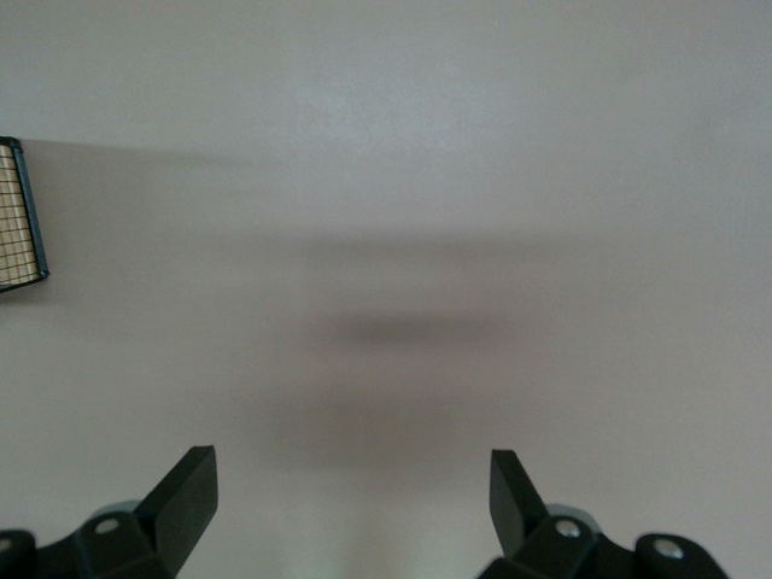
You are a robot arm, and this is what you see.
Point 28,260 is 1.8 cm above the work surface.
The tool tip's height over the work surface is 38.4 cm.
